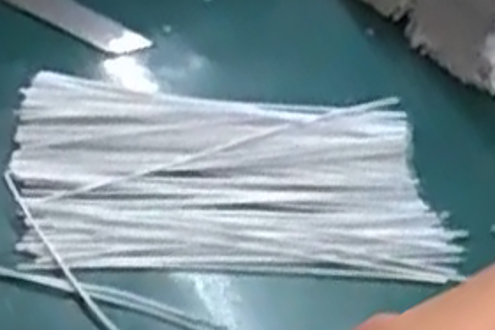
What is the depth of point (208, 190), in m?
0.409
